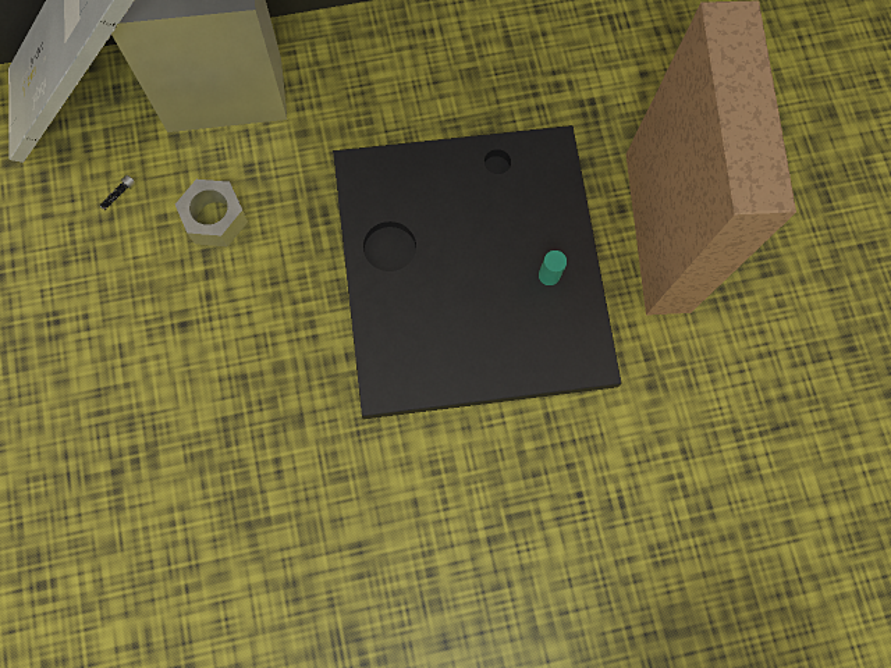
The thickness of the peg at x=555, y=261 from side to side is 1.2 centimeters.
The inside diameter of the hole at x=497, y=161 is 1.6 centimeters.
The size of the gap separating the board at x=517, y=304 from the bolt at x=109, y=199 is 11.3 centimeters.
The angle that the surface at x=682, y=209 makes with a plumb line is 0°.
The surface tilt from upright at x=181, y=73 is 0°.
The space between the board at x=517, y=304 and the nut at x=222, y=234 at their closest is 5.2 centimeters.
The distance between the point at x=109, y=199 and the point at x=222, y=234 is 7.3 centimeters.
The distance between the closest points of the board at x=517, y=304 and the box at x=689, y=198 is 2.3 centimeters.
